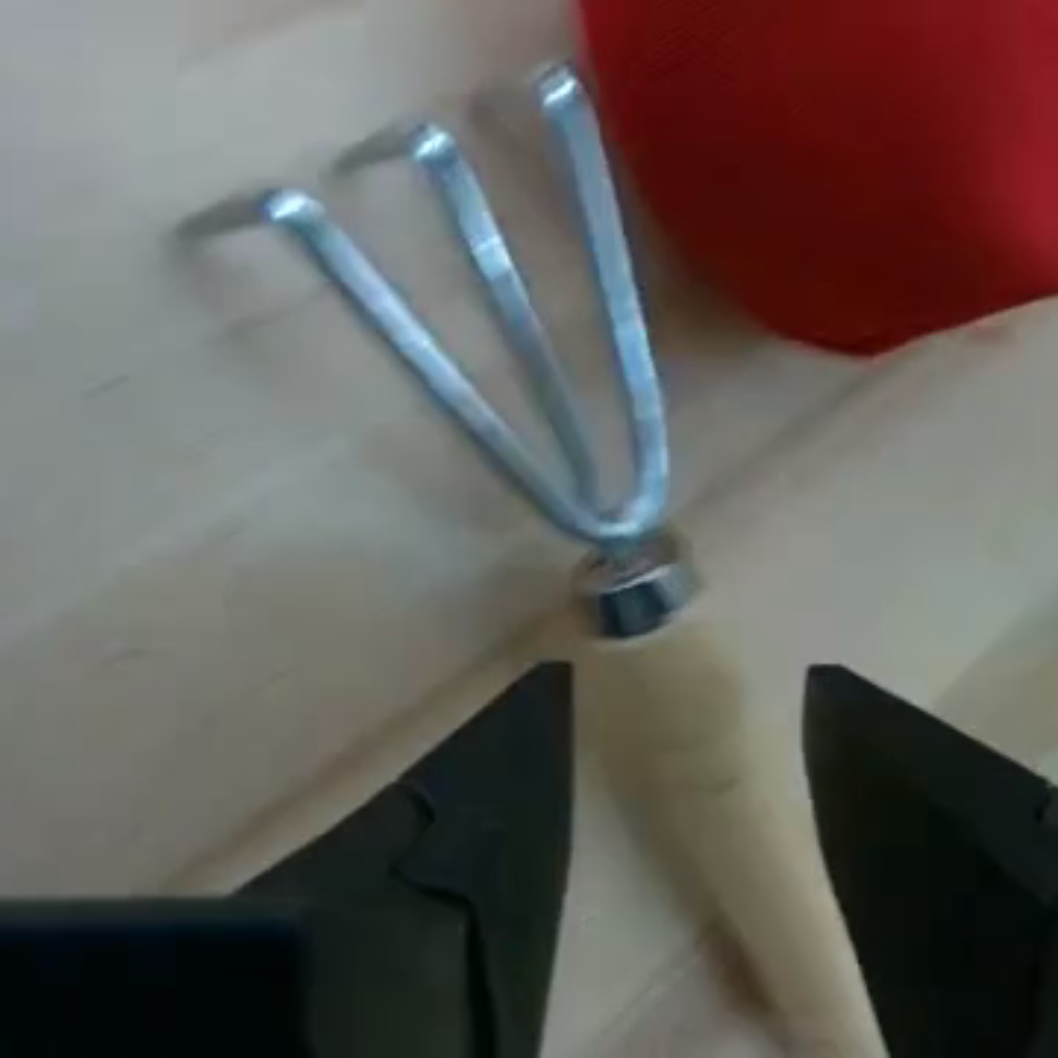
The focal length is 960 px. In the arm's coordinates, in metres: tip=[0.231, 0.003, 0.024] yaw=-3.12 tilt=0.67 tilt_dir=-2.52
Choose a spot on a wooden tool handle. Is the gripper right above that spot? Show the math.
Wooden tool handle: at (653, 680)
Going straight down, the gripper lands at: (569, 675)
Error right in the picture: about 0.014 m
Error up in the picture: about -0.001 m
Picture right, in the arm's axes = (cos(yaw), sin(yaw)) = (cos(-3.12), sin(-3.12)) = (-1.000, -0.022)
Picture up, in the arm's axes = (-sin(yaw), cos(yaw)) = (0.022, -1.000)
Move = error right * picture right + error up * picture up = 0.014 * (-1.000, -0.022) + (-0.001) * (0.022, -1.000) = (-0.014, 0.001) m
Goal = tip + move = (0.231, 0.003) + (-0.014, 0.001) = (0.217, 0.004) m
Distance to move = sqrt((-0.014)^2 + 0.001^2) = 0.014 m
Lined up (within 0.02 m)? 0.014 < 0.02, so yes
